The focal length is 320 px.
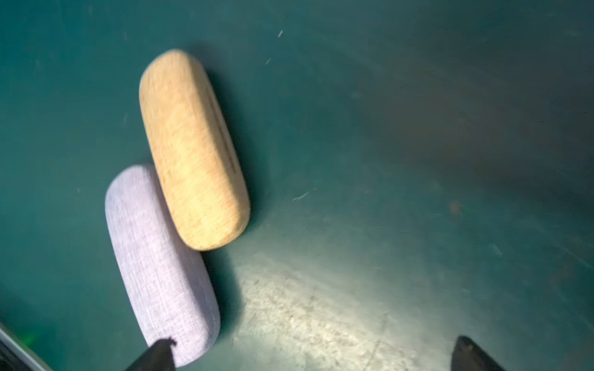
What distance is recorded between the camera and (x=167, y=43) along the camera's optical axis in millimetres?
316

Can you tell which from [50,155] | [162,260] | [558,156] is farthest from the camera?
[50,155]

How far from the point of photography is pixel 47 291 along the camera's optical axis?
358mm

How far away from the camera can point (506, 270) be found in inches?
7.67

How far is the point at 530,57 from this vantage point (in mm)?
200

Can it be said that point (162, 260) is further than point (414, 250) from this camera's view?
Yes

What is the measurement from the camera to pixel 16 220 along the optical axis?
38.8cm

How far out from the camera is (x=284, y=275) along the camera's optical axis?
0.25 metres

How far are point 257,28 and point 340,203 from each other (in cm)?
16.0

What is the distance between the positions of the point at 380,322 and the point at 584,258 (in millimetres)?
127

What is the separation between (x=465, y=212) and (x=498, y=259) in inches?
1.31

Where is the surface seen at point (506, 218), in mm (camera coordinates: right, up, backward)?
(134, -20, -197)

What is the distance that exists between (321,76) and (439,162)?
109 mm

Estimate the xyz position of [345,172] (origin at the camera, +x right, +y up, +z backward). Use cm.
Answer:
(3.7, 0.9, -23.9)

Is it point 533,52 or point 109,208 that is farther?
point 109,208

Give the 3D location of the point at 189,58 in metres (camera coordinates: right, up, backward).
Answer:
(-0.089, 0.098, -0.267)

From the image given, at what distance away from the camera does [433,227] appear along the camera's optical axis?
213mm

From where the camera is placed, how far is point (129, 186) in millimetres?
283

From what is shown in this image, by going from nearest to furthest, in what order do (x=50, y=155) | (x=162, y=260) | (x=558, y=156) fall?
(x=558, y=156) → (x=162, y=260) → (x=50, y=155)

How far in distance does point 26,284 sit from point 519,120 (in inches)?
19.95

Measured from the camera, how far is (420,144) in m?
0.22

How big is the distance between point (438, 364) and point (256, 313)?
13.7 cm

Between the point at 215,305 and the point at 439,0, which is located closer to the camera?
the point at 439,0
